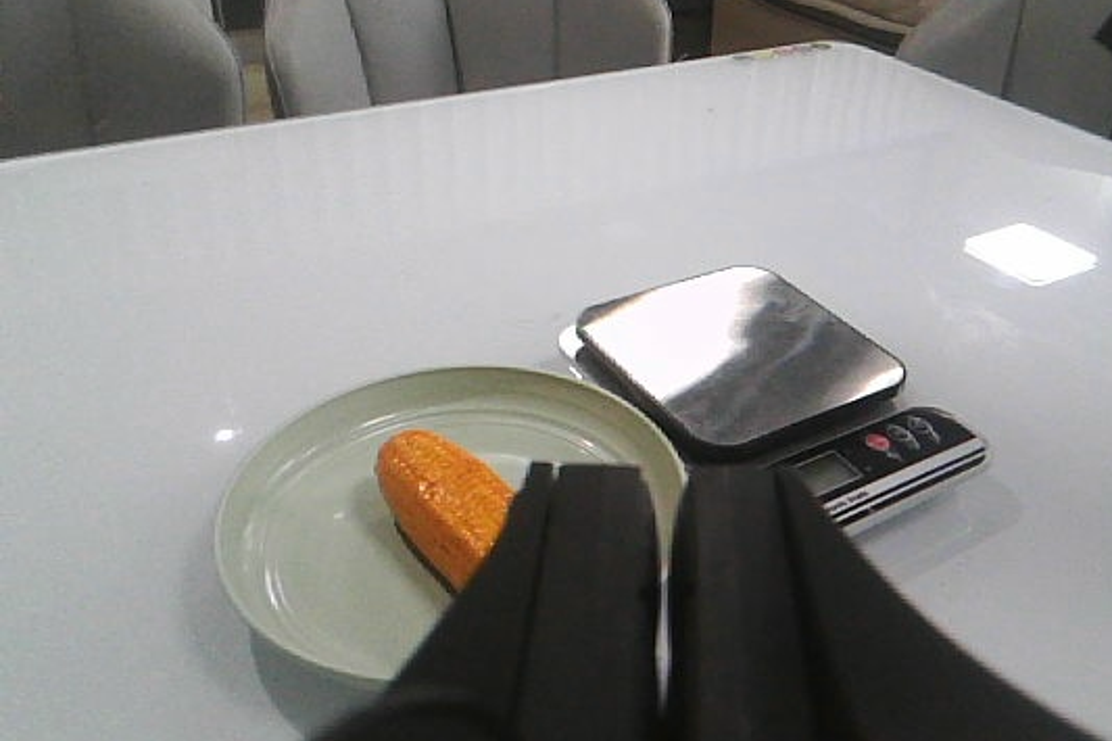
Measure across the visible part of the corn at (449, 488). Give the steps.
Physical size: about 4.3 cm
Endpoints: (402, 536), (479, 459)
Size in pixels = sqrt((479 - 402)^2 + (536 - 459)^2) = 109 px
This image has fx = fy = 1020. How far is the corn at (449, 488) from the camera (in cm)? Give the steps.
Distance from the camera = focal length * physical size / size in pixels = 1020 * 4.3 / 109 = 40.2 cm
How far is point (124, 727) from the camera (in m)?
0.369
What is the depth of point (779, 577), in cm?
9.3
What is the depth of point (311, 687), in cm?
38.5
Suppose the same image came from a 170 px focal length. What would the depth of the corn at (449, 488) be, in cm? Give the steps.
Distance from the camera = focal length * physical size / size in pixels = 170 * 4.3 / 109 = 6.7 cm
